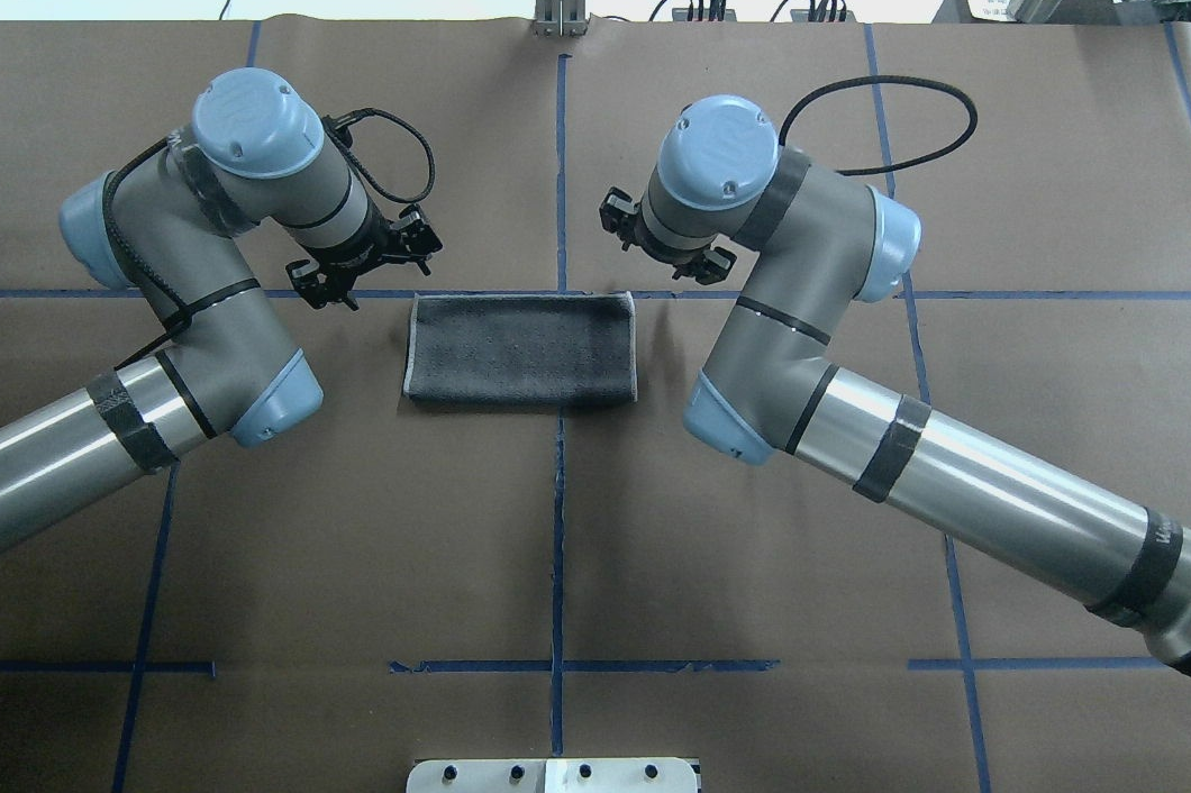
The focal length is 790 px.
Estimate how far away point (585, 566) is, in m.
0.789
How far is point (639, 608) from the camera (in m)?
0.778
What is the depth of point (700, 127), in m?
0.527
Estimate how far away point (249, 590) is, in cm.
78.1
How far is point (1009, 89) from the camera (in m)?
1.006
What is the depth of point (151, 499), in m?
0.811
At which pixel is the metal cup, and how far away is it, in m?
(1035, 3), 1.079 m
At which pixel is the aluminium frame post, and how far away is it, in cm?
(560, 9), 99.1 cm
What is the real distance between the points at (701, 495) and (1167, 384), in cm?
53.2
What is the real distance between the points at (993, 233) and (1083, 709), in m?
0.522
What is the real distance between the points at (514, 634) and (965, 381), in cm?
55.4
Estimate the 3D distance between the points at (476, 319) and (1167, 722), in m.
0.790
